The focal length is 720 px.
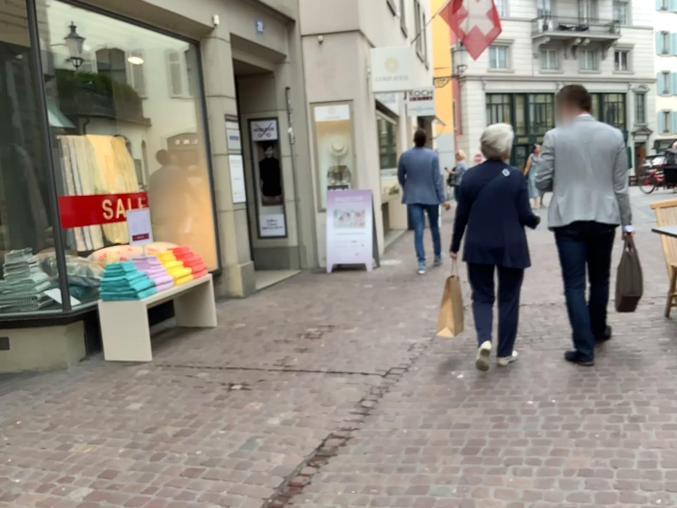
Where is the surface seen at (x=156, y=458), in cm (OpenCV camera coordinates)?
(-96, 107, 380)

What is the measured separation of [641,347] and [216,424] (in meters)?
2.86

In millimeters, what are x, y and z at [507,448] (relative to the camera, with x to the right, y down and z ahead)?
(820, 940, 3433)

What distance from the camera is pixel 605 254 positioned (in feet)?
15.5

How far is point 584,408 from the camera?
3.80m

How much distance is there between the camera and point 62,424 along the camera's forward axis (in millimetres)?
4359

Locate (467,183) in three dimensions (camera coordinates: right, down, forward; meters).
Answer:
(0.84, -0.46, 4.66)

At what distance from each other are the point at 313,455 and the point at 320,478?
0.94 ft

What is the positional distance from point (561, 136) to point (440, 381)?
175 cm

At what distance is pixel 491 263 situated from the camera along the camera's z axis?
15.3 ft

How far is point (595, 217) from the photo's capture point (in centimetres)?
458

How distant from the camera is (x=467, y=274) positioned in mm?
4784

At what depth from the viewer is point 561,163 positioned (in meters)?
4.57

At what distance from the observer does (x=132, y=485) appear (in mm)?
3513

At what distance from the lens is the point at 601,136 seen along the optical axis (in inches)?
179
